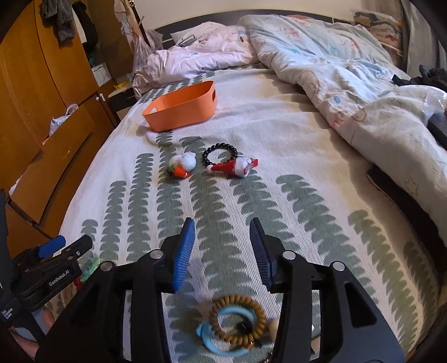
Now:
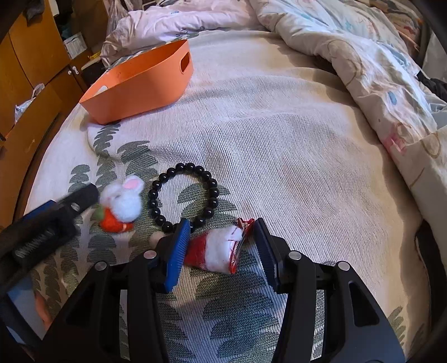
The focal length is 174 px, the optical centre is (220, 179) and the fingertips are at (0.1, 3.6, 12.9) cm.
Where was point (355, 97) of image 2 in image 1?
[315, 106]
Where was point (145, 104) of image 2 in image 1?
[191, 120]
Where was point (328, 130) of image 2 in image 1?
[294, 124]
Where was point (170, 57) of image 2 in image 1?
[207, 93]
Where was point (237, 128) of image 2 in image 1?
[245, 127]
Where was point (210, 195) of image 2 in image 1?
[234, 153]
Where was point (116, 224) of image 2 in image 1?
[182, 171]
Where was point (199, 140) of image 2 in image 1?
[226, 133]
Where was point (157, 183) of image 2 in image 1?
[207, 151]
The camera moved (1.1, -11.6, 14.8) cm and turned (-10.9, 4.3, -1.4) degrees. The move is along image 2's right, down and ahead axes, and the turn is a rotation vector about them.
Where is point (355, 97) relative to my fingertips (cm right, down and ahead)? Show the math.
Same point in image 1: (315, 106)
Lens distortion: too large to triangulate
Depth by eye ≈ 17.6 cm
Right of the camera ≈ 19.8 cm
Down from the camera ≈ -12.0 cm
Offset = (right, down, depth) − fingertips = (19.8, -12.0, 17.6) − (0.1, 3.6, 12.9) = (19.7, -15.6, 4.7) cm
Would closing now pinch that exact spot? no
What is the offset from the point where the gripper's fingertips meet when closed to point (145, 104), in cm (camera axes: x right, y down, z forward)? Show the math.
Same point in image 1: (191, 120)
Lens distortion: too large to triangulate
Depth by eye ≈ 21.5 cm
Right of the camera ≈ -10.7 cm
Down from the camera ≈ -10.6 cm
Offset = (right, down, depth) − fingertips = (-10.7, -10.6, 21.5) − (0.1, 3.6, 12.9) = (-10.8, -14.2, 8.6) cm
Would closing now pinch that exact spot? no
